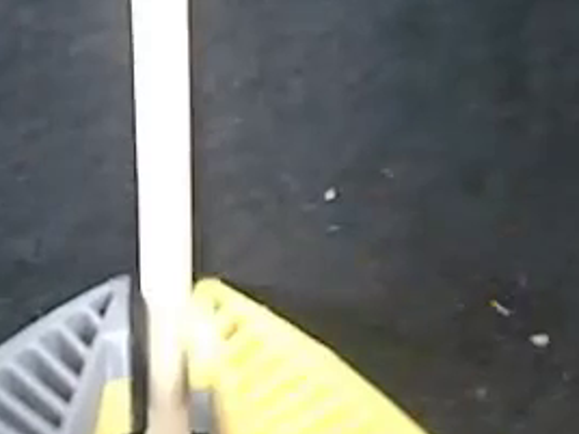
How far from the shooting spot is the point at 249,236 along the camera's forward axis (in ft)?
0.381

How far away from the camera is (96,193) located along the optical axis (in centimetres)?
11.2

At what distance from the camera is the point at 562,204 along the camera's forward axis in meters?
0.118

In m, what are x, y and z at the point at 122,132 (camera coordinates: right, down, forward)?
(-0.019, -0.009, 0.109)

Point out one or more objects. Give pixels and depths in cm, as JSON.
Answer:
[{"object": "chopstick", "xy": [158, 80], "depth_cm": 10.6}]

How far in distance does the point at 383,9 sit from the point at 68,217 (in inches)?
1.69

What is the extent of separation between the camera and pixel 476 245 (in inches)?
4.70

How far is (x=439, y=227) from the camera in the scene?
4.65 inches

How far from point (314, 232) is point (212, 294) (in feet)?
0.046

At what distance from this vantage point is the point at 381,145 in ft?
0.370

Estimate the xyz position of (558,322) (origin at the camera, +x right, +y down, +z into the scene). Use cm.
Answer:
(3.3, 1.3, 12.5)

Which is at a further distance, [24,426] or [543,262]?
[543,262]

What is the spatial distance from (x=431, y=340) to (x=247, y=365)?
0.091 ft

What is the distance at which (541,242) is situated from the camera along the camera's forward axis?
0.394 feet

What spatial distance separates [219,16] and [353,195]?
0.027 metres

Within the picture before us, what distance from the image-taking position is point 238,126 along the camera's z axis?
0.110m
